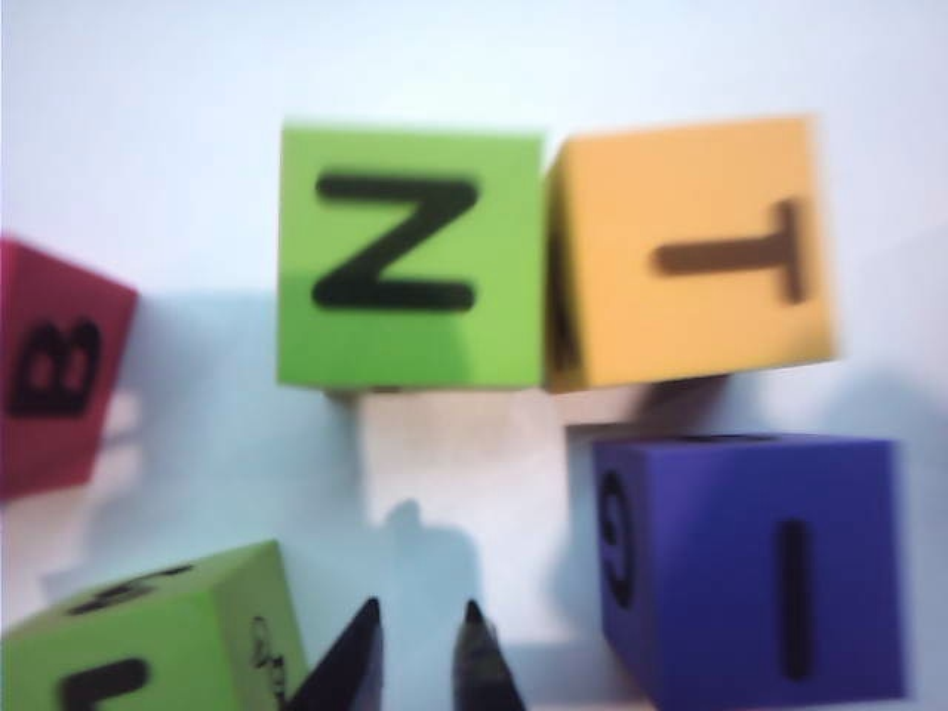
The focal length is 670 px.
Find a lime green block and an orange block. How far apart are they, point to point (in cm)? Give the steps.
Lime green block: at (462, 326), depth ≈ 12.8 cm
Orange block: at (686, 237), depth ≈ 13.2 cm
Difference in the image plane ≈ 4.7 cm
Depth difference = 13.2 − 12.8 = 0.4 cm
Straight-line distance = √(difference in the image plane² + depth difference²) = √(4.7² + 0.4²) = 4.7 cm
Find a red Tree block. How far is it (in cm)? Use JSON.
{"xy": [64, 314], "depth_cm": 14.4}
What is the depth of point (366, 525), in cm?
17.5
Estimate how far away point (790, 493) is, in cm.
13.2
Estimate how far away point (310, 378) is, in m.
0.126
